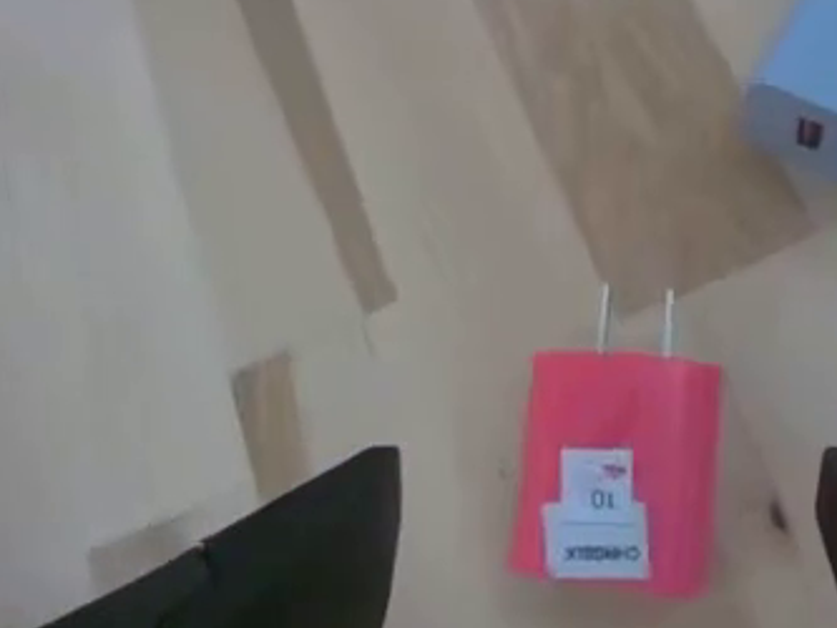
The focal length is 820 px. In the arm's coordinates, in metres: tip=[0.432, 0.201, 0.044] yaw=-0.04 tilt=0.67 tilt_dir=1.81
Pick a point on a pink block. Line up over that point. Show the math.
Pink block: pixel (627, 476)
Going straight down, the gripper lands at: (632, 492)
Gap right in the picture ≈ -0.001 m
Gap up in the picture ≈ 0.003 m
Picture right, in the arm's axes = (cos(yaw), sin(yaw)) = (cos(-0.04), sin(-0.04)) = (0.999, -0.040)
Picture up, in the arm's axes = (-sin(yaw), cos(yaw)) = (0.040, 0.999)
Move = gap right × picture right + gap up × picture up = -0.001 × (0.999, -0.040) + 0.003 × (0.040, 0.999) = (-0.001, 0.003) m
New position = tip + move = (0.432, 0.201) + (-0.001, 0.003) = (0.431, 0.204) m
Distance to move = √((-0.001)² + 0.003²) = 0.003 m
Lined up before moving (within 0.02 m)? 0.003 < 0.02, so yes
